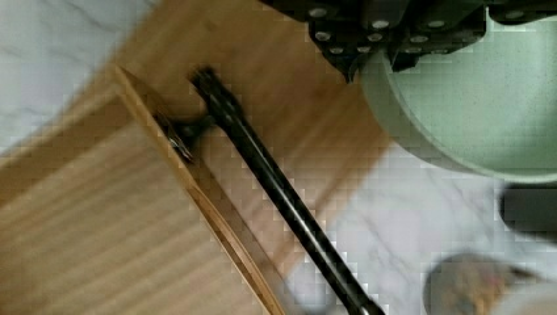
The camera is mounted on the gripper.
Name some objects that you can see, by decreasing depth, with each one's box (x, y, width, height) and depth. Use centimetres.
wooden board: [68, 0, 321, 274]; 43.1 cm
black plastic object: [501, 182, 56, 61]; 40.8 cm
wooden board: [0, 98, 268, 217]; 40.4 cm
black rod: [192, 68, 192, 247]; 34.8 cm
wooden board: [114, 67, 186, 248]; 32.7 cm

